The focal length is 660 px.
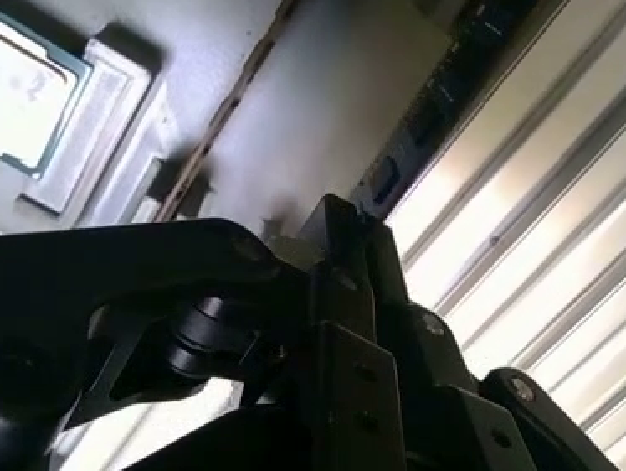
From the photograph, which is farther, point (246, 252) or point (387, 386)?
point (246, 252)

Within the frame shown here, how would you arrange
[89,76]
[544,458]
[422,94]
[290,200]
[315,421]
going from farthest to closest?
[290,200] → [89,76] → [422,94] → [544,458] → [315,421]

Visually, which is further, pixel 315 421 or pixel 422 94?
pixel 422 94

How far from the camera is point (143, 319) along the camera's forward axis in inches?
3.71

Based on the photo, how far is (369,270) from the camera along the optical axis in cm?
13.1

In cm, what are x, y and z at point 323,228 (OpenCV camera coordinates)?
(0.2, -0.1, 14.2)

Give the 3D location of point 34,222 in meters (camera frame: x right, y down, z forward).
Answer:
(-0.081, -0.004, 0.194)

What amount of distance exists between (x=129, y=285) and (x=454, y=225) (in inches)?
5.52

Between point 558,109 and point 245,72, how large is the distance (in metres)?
0.091

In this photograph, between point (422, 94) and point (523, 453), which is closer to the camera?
point (523, 453)

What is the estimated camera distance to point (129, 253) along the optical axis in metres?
0.095

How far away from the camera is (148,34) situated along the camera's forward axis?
17.6 cm

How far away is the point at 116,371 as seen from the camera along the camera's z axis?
95mm

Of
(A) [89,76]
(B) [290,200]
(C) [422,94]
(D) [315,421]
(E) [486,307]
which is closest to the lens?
(D) [315,421]

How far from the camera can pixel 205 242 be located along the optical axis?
107mm

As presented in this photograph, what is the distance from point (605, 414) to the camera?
0.246 metres

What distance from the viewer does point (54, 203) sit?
0.618 feet

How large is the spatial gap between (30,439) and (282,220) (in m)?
0.136

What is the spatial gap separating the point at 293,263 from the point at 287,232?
3.16 inches

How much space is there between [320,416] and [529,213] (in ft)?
0.493

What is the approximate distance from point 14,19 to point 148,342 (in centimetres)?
11.0

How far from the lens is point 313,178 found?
19.4 centimetres

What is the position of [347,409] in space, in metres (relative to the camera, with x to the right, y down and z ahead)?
(0.004, 0.021, 0.080)
